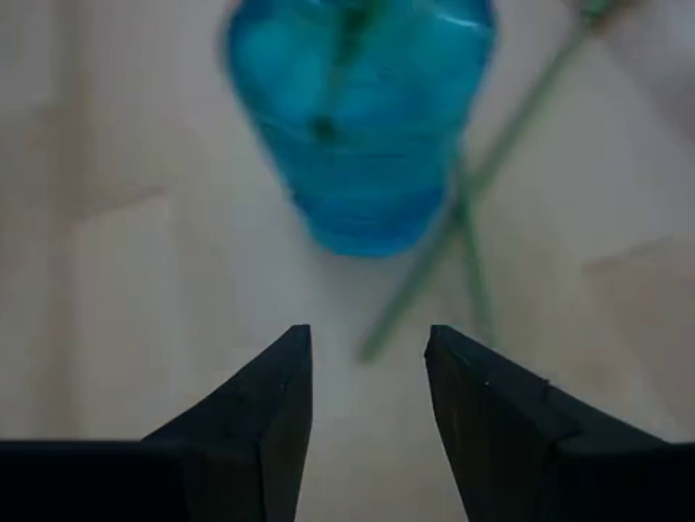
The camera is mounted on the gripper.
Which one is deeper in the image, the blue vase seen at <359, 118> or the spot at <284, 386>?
the blue vase seen at <359, 118>

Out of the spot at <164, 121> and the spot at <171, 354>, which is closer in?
the spot at <171, 354>

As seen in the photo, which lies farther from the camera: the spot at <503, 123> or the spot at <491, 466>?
the spot at <503, 123>

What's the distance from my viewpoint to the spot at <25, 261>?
about 19.2 cm

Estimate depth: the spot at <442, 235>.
about 17.9 cm

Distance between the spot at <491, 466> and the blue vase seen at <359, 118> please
about 7.6 cm

